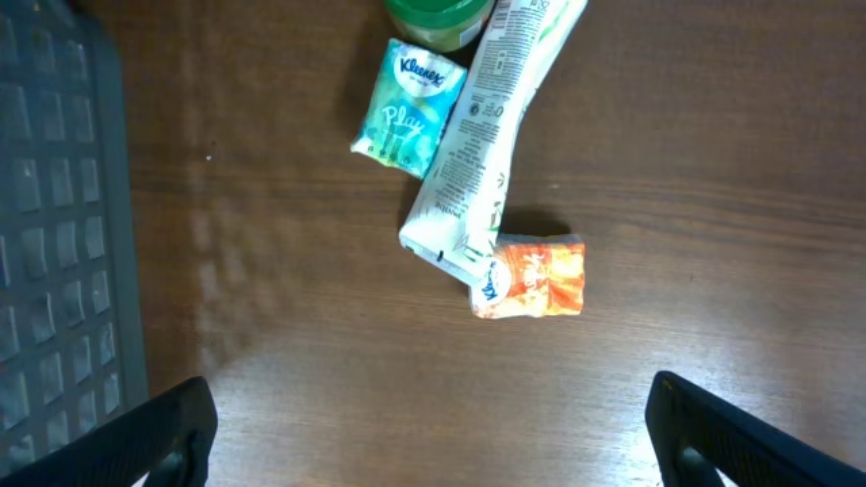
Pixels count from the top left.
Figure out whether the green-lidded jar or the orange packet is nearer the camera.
the green-lidded jar
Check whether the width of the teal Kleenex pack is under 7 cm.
yes
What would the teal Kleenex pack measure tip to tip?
~7.4 cm
